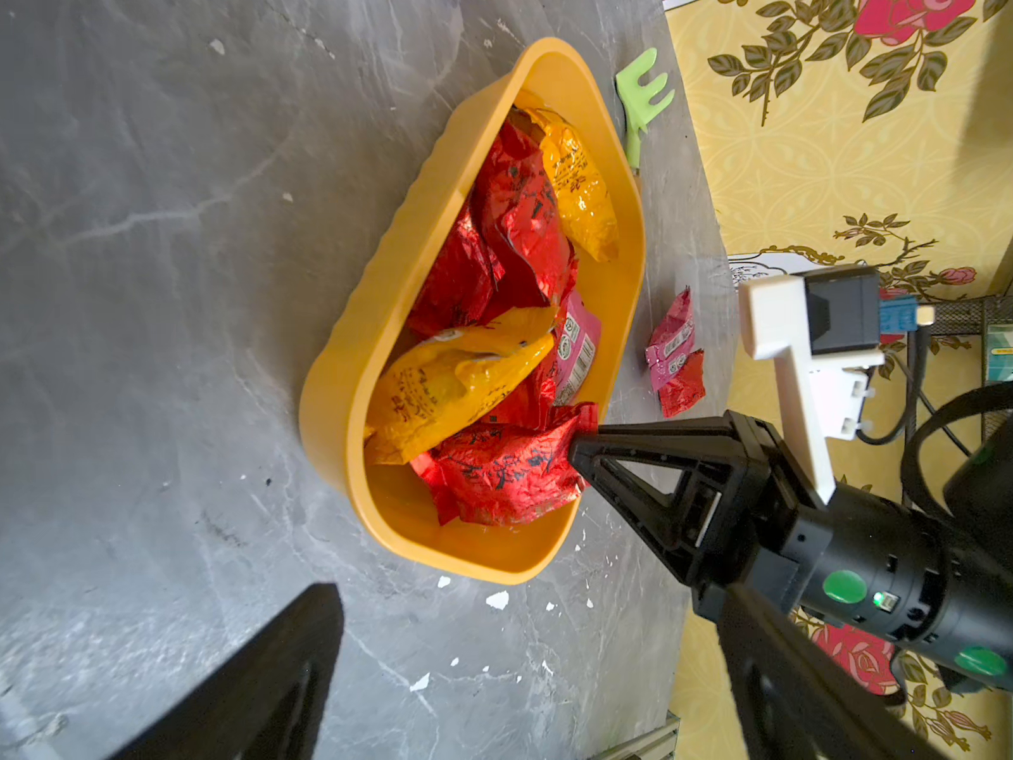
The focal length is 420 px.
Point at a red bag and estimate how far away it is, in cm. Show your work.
Pixel: (501, 476)
Edge pixels: (502, 425), (519, 523)
Span in the image = sqrt((519 - 502)**2 + (523 - 425)**2) = 99 px
True span ~ 5.4 cm
Distance = focal length * true span / span in the image = 420 * 5.4 / 99 = 22.9 cm
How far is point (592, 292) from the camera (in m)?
0.31
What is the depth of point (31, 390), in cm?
12.6
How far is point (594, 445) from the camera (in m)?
0.22
